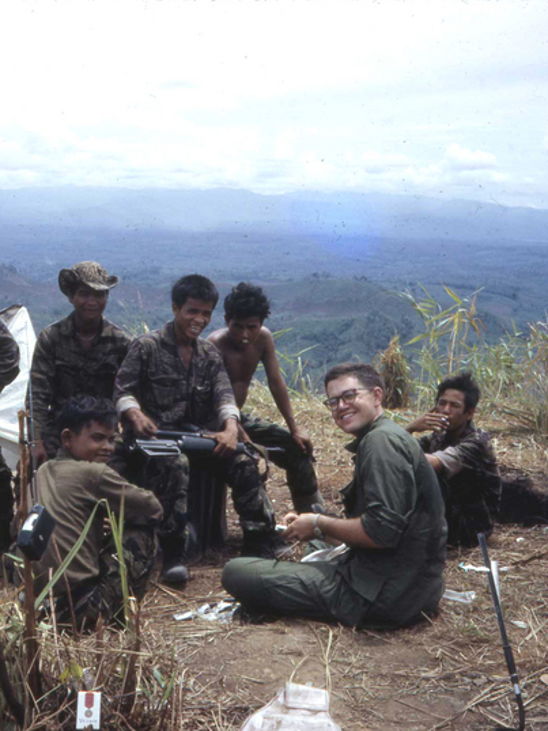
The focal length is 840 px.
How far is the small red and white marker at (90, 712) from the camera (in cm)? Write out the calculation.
Edges: (88, 691), (87, 728)
True size across the line of sight ~ 11.1 cm
Apparent size = sqrt((88 - 87)**2 + (728 - 691)**2) = 37 px
Distance = focal length * true size / apparent size = 840 * 11.1 / 37 = 252.0 cm
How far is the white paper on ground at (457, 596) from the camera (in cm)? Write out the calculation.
Edges: (443, 595), (476, 597)
True size across the line of sight ~ 16.4 cm
Apparent size = sqrt((476 - 443)**2 + (597 - 595)**2) = 33 px
Distance = focal length * true size / apparent size = 840 * 16.4 / 33 = 417.5 cm
